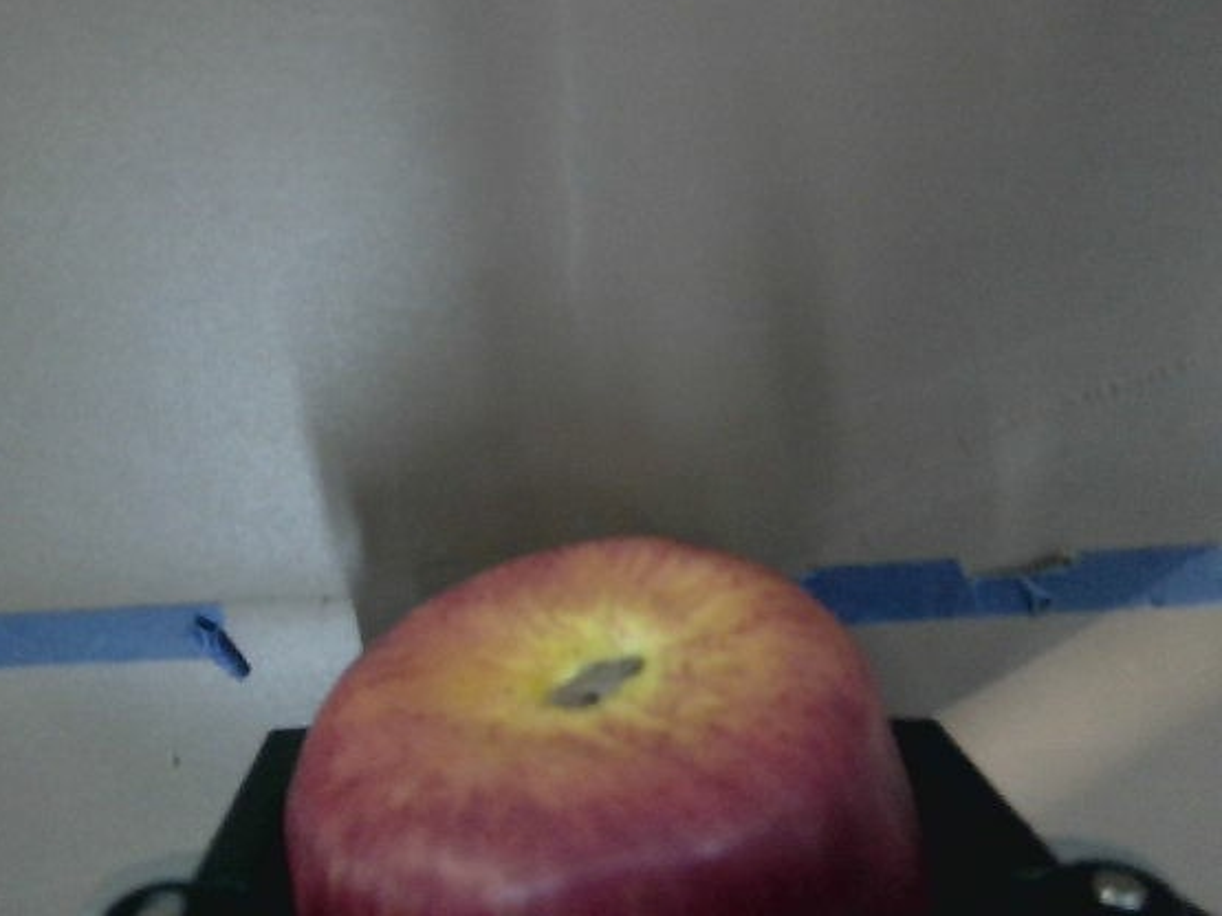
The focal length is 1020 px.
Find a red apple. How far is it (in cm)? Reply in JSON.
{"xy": [633, 727], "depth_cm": 10.4}
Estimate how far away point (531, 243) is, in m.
0.135
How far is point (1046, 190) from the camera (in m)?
0.127
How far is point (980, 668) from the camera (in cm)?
15.0
